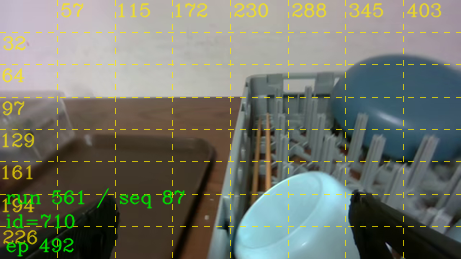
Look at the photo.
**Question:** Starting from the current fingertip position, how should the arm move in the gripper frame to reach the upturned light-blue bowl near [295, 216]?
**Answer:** 5.0 cm to the right, 6.0 cm down and 5.9 cm forward

